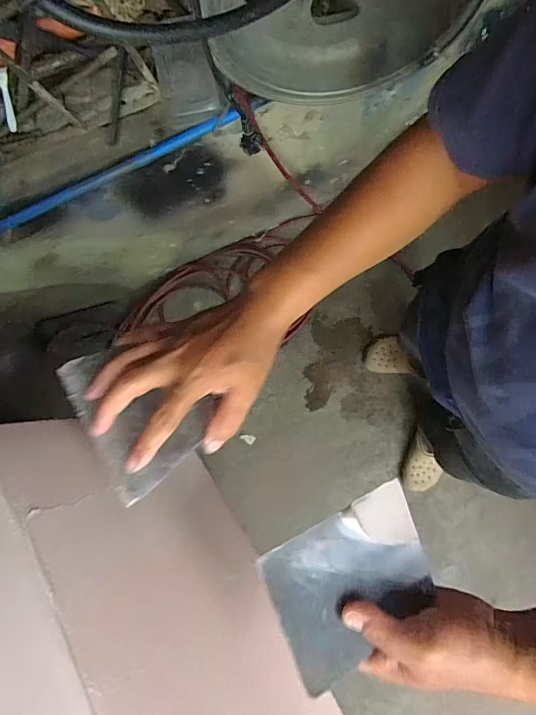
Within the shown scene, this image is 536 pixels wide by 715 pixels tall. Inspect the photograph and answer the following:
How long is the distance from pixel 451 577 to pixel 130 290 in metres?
1.417

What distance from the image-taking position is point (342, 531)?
384 millimetres

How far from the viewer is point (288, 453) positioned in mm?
1545

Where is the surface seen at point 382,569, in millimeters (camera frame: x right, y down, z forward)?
(101, 169, 388)

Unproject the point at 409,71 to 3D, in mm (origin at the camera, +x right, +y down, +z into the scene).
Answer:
(238, -482, 621)

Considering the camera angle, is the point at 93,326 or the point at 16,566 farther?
the point at 93,326

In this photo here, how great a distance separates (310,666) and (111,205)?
913 mm

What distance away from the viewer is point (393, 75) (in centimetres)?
62.8

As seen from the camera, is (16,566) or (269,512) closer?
(16,566)

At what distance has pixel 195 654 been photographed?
1.269 ft

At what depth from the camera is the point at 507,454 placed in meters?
0.380

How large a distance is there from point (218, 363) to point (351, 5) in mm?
643

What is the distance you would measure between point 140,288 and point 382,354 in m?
0.878

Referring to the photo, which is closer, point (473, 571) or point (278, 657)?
point (278, 657)

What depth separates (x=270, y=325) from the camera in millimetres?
388

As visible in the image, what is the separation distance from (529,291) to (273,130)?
0.739 metres

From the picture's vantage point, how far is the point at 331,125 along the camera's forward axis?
0.931 m

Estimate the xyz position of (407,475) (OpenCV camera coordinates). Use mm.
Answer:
(460, 352, 1412)

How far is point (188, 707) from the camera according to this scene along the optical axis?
0.368m

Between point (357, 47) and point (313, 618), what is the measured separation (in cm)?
76.4

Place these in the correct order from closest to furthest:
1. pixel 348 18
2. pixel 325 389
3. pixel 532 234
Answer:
pixel 532 234 → pixel 348 18 → pixel 325 389

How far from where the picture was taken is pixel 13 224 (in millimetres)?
882

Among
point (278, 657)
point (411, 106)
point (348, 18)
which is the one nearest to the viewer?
point (278, 657)
